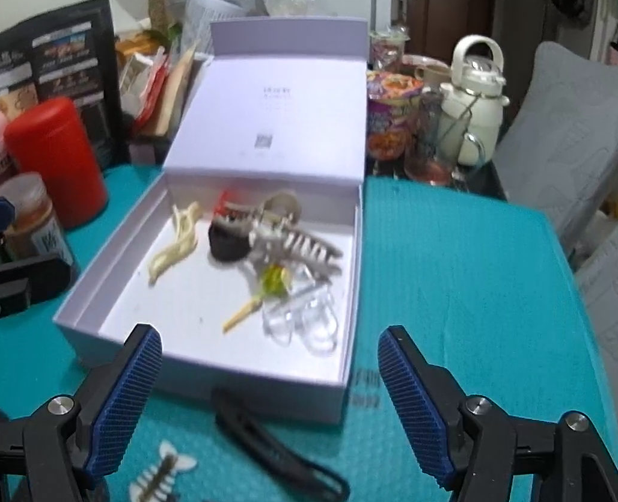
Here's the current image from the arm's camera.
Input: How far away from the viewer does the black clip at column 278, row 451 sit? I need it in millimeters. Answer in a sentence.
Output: The distance from the camera to the black clip at column 278, row 451 is 212 millimeters.
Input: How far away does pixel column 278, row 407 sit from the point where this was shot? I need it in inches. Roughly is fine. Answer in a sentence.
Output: From the lens, pixel column 278, row 407 is about 9 inches away.
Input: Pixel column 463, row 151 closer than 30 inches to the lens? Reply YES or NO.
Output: YES
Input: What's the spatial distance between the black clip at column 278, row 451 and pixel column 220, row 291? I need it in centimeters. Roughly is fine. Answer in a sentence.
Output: Measured in 3D, the distance from the black clip at column 278, row 451 to pixel column 220, row 291 is 16 centimeters.
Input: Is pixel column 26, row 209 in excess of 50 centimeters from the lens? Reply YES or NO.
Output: NO
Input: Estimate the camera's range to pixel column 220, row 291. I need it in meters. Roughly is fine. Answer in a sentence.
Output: In camera coordinates, pixel column 220, row 291 has a depth of 0.33 meters.
